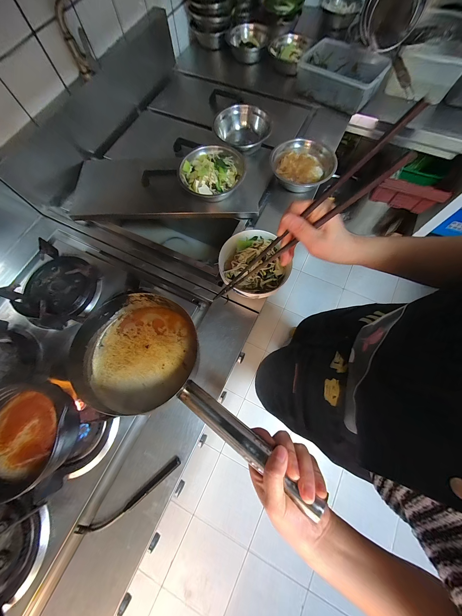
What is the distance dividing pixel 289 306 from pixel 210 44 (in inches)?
50.27

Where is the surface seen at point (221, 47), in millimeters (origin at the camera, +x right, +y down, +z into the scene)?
(-40, -1065, 882)

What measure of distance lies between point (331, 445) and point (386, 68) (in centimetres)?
114.8

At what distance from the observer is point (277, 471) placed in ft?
0.732

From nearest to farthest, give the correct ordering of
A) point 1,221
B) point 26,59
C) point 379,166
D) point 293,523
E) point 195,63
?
point 293,523
point 26,59
point 1,221
point 195,63
point 379,166

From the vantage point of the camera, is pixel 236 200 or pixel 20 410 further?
pixel 236 200

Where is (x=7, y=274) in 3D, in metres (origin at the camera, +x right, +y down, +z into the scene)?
(-0.778, -0.117, 0.751)

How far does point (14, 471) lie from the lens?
14.77 inches

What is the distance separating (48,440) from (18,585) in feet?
1.064

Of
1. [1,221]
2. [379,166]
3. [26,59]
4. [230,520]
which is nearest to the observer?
[26,59]

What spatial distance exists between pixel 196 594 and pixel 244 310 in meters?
1.384

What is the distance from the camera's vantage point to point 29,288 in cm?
59.6

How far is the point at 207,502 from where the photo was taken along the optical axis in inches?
43.15

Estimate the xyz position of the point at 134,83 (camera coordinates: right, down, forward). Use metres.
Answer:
(-0.361, -0.839, 0.806)

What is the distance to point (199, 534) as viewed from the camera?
1095 mm

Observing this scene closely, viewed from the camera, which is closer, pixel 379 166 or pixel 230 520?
pixel 230 520

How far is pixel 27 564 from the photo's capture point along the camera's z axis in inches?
17.54

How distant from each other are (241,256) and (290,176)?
0.352 meters

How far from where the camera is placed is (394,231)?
142.4 cm

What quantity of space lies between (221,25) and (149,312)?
1.178m

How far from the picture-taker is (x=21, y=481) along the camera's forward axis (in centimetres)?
37.1

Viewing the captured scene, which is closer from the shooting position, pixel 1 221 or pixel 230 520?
pixel 1 221

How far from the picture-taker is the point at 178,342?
378 mm
